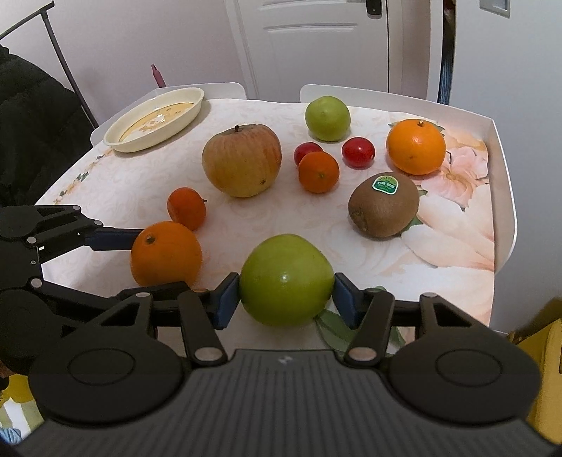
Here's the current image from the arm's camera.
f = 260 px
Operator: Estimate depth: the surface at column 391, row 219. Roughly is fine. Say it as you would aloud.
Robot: Seventeen centimetres.
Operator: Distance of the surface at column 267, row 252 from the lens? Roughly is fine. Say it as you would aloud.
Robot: Thirteen centimetres.
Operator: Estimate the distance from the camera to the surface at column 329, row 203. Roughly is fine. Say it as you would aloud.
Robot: Twenty-three centimetres.
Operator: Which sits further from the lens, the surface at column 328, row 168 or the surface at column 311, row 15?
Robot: The surface at column 311, row 15.
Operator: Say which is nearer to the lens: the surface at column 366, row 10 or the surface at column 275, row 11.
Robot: The surface at column 366, row 10.
